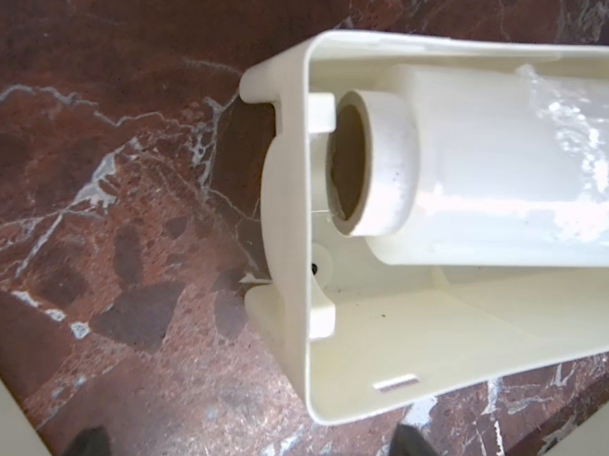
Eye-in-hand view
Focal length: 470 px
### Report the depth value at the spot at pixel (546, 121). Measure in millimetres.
128 mm

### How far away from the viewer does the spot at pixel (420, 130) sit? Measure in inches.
5 in

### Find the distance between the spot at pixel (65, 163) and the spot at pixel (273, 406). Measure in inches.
5 in

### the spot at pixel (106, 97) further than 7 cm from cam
yes

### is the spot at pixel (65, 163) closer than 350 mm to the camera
yes

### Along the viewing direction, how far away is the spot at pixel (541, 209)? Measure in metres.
0.13 m

